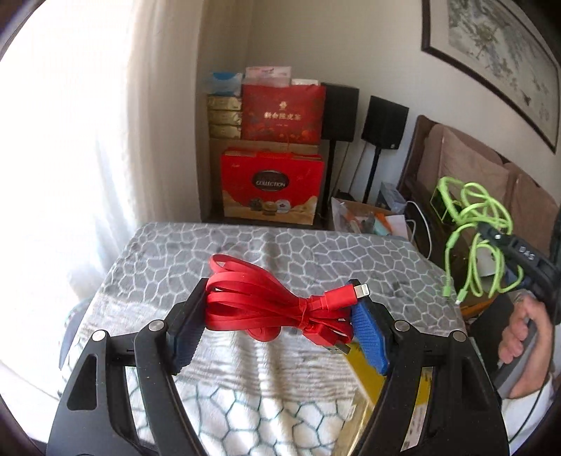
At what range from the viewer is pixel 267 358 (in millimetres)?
205

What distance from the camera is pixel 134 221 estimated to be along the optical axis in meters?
0.403

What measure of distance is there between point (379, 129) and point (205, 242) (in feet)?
2.752

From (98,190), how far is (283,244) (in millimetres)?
400

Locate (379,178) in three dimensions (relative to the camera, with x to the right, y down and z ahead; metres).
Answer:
(0.563, -0.270, 1.096)

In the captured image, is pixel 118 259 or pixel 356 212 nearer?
pixel 118 259

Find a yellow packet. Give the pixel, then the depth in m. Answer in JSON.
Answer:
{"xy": [365, 372], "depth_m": 0.135}

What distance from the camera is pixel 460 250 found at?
1.485ft

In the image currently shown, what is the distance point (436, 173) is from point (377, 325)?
103.5 centimetres

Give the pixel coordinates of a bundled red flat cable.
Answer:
[270,305]

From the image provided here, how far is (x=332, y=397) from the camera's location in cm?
17.4

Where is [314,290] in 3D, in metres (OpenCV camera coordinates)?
(0.053, 0.095, 0.308)

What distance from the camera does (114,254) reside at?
1.380 ft

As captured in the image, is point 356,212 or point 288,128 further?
point 356,212

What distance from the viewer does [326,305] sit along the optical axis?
3.68 inches

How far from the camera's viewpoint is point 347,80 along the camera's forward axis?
2.779 ft

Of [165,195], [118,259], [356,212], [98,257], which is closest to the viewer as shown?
[118,259]

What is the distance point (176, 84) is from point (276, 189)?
445 mm

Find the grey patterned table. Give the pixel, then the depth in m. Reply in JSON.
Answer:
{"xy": [281, 253], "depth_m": 0.371}

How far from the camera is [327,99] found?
2.243 ft
